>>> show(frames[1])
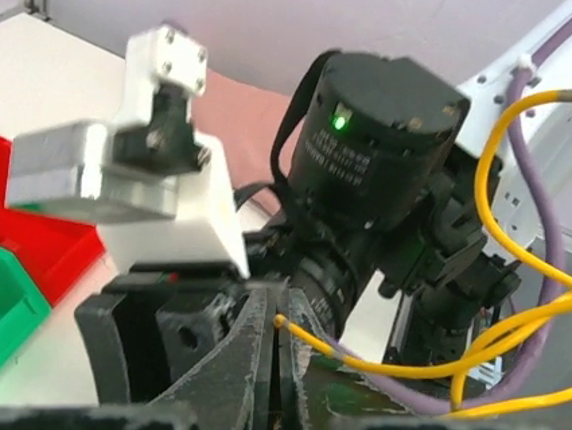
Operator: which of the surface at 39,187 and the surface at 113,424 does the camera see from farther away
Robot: The surface at 39,187
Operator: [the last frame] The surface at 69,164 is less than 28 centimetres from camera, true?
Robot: Yes
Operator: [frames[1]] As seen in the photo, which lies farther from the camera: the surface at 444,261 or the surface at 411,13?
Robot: The surface at 411,13
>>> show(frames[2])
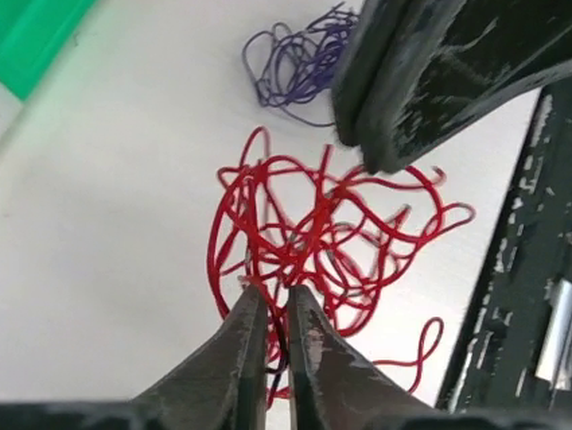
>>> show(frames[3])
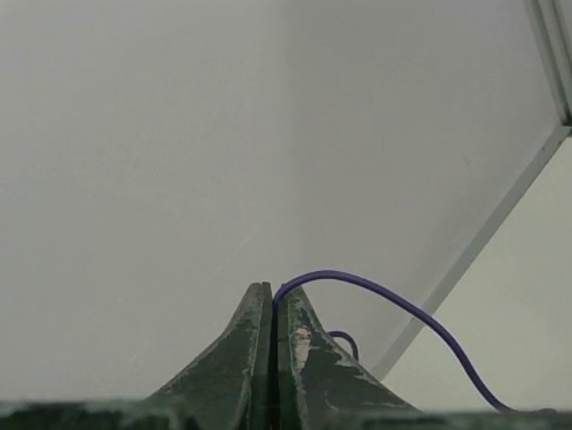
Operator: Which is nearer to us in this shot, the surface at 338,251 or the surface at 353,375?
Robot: The surface at 353,375
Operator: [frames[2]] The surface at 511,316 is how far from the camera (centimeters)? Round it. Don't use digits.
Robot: Thirty-eight centimetres
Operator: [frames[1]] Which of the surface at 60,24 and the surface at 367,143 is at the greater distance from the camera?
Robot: The surface at 60,24
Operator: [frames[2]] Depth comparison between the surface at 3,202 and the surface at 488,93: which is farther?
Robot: The surface at 3,202
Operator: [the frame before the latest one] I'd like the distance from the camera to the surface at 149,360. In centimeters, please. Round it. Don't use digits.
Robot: Thirty-three centimetres
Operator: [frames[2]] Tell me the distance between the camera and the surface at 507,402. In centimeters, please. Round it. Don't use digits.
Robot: Thirty-six centimetres
